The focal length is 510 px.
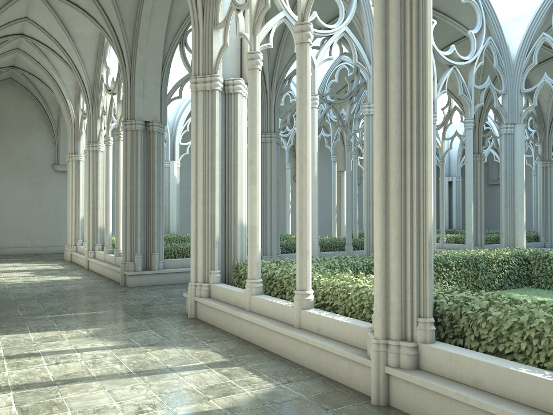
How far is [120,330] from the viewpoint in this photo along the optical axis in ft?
25.0

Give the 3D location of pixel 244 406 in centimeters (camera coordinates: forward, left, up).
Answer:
(455, 29, -178)

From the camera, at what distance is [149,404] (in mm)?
4588

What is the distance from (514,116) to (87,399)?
39.3ft

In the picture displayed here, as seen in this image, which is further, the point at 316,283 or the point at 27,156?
the point at 27,156

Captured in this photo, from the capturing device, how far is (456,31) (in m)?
16.2

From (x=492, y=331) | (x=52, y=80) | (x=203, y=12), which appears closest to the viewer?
(x=492, y=331)

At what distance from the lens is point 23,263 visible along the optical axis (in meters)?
18.5

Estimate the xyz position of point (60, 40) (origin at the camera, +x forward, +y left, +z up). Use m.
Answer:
(15.82, 6.69, 5.18)

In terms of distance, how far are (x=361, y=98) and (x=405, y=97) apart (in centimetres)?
1393

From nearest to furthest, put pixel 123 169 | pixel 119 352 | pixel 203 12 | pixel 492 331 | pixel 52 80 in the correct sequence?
pixel 492 331 → pixel 119 352 → pixel 203 12 → pixel 123 169 → pixel 52 80

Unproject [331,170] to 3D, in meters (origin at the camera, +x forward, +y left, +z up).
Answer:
(31.56, -3.41, 2.30)

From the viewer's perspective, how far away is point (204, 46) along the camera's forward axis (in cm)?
857

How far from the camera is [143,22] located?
12117 mm

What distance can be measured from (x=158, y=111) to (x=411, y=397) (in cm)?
1023

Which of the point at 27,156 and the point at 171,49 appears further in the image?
the point at 27,156

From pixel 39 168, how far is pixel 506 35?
19.7m

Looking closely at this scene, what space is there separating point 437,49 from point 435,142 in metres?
2.12

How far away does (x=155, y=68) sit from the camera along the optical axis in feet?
41.5

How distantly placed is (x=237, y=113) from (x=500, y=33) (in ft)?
26.0

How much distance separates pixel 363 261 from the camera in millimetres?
9419

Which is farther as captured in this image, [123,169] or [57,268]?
[57,268]

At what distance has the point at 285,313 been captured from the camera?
6.39 m
